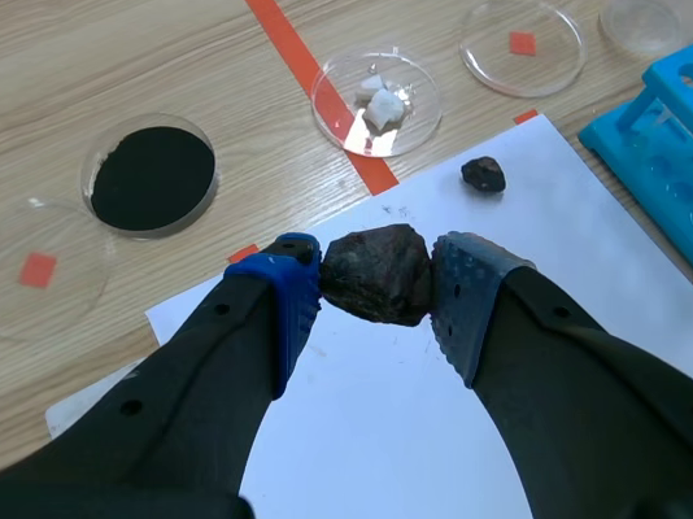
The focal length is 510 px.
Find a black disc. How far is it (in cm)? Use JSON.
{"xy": [156, 178], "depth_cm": 33.4}
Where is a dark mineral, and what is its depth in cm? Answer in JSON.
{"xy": [375, 271], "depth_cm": 13.4}
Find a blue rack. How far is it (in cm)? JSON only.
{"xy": [672, 143], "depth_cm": 32.1}
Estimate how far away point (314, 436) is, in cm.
27.8
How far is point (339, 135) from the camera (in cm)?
35.1
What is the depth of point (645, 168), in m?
0.318
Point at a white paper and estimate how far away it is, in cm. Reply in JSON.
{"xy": [382, 463], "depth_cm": 27.2}
